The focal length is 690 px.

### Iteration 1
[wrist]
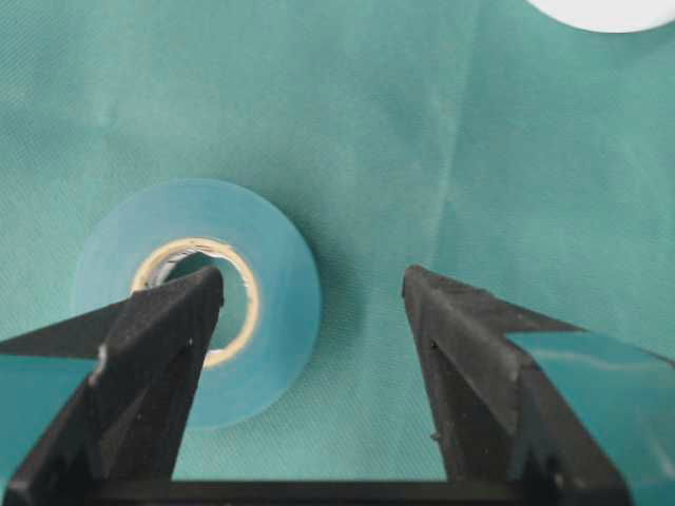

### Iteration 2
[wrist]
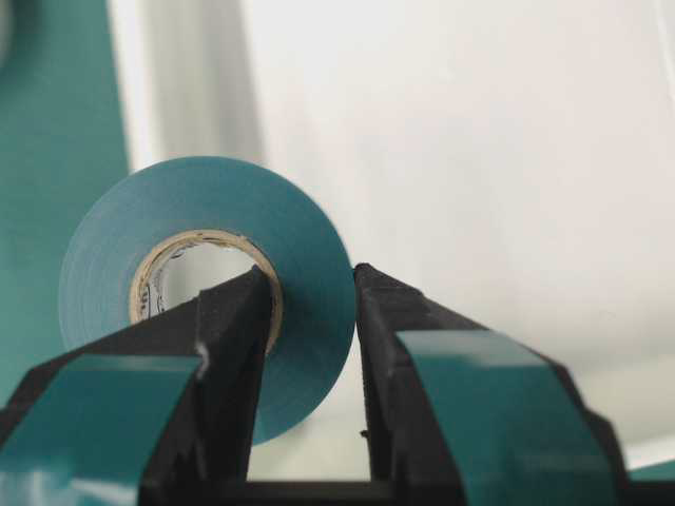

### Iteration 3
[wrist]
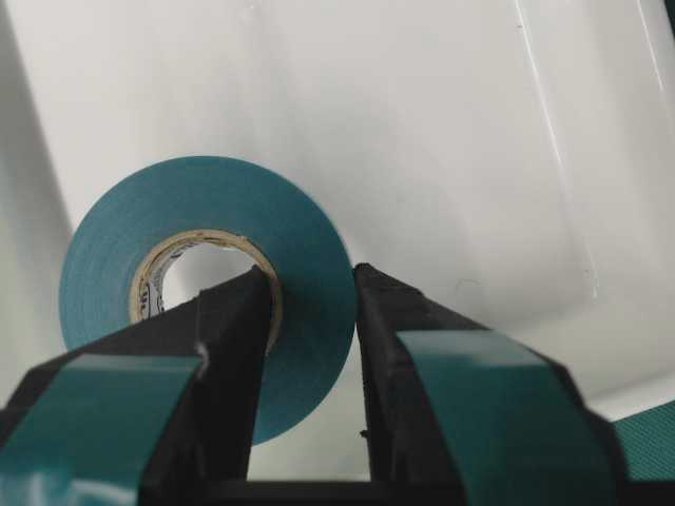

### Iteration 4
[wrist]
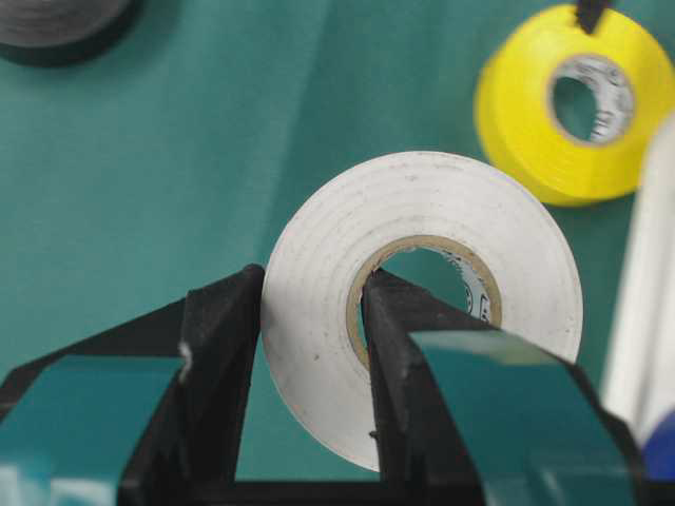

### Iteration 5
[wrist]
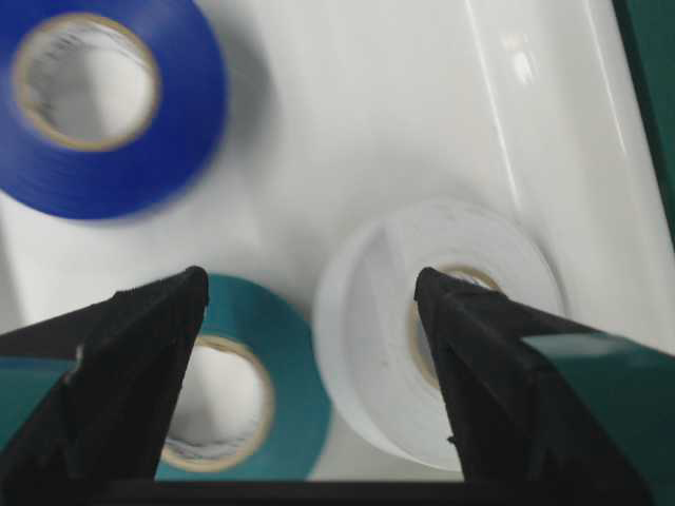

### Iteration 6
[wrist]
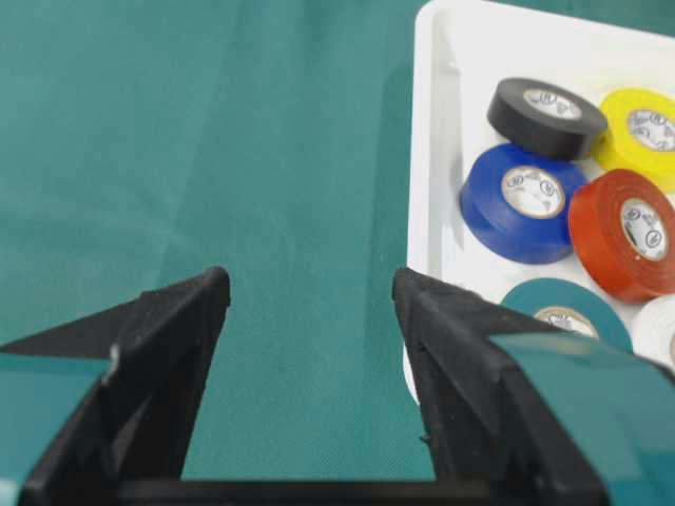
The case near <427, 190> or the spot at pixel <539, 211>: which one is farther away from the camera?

spot at pixel <539, 211>

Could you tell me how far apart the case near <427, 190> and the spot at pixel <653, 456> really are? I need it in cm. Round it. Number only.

28

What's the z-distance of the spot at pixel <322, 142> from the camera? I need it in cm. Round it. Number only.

42

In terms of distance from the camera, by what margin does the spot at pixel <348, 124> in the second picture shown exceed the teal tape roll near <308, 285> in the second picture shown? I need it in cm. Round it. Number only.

11

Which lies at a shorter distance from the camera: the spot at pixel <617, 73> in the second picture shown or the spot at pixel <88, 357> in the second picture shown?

spot at pixel <88, 357> in the second picture shown

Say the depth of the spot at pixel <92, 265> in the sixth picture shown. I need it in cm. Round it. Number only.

35

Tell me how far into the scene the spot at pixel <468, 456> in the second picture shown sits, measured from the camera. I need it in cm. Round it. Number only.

8

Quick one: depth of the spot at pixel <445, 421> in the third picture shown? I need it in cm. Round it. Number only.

8

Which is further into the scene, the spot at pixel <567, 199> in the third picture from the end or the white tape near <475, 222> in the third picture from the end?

spot at pixel <567, 199> in the third picture from the end

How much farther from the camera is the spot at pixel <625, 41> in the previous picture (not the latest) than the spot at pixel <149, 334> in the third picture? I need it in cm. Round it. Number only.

14

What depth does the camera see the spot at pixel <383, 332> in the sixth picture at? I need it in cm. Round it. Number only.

35

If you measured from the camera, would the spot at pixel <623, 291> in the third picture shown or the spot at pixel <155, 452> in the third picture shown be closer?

spot at pixel <155, 452> in the third picture shown

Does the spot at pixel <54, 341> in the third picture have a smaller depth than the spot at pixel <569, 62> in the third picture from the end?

Yes

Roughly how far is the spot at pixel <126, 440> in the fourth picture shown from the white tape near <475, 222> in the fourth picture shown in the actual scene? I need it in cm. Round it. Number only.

10

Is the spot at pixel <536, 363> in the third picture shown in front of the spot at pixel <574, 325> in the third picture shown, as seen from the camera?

Yes

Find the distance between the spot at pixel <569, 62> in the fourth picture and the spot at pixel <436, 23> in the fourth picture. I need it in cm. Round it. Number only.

5

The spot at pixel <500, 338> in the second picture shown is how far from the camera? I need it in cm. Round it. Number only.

10

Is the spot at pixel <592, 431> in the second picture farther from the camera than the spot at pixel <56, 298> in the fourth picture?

No

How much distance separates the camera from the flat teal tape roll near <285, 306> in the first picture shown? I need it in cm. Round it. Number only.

19

